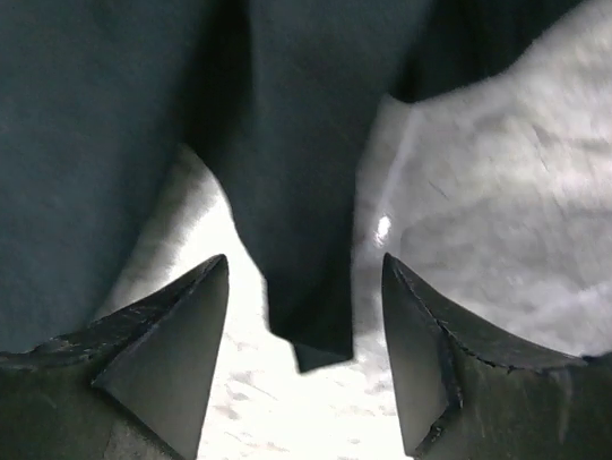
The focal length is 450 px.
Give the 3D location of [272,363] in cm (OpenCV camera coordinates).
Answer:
(-1.4, 5.7, 19.2)

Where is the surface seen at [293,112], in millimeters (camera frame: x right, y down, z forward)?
(-4, -34, 129)

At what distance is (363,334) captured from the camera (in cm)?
17.0

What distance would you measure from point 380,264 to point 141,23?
0.11m

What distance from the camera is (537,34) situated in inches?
4.58

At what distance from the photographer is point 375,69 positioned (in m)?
0.12

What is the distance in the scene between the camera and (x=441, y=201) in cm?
14.3

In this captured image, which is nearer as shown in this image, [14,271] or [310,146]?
[310,146]

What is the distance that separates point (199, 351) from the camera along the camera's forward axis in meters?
0.12

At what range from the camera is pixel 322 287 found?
160mm

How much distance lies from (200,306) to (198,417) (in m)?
0.03

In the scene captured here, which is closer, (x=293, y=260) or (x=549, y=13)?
(x=549, y=13)

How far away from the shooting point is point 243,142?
0.511 ft

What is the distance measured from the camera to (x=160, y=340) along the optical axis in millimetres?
90

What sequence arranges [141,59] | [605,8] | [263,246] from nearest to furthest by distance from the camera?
[605,8] → [141,59] → [263,246]

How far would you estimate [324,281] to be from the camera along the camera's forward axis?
0.16m

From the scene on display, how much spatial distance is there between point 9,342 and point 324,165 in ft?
0.61

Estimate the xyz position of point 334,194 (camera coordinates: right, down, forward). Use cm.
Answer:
(0.9, -1.2, 14.5)

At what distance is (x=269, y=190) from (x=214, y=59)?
48mm

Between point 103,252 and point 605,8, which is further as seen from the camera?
point 103,252

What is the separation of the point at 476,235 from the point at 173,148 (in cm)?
11.0

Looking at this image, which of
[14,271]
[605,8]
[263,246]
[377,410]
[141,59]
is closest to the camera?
[605,8]

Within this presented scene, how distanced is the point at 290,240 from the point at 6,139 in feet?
0.39
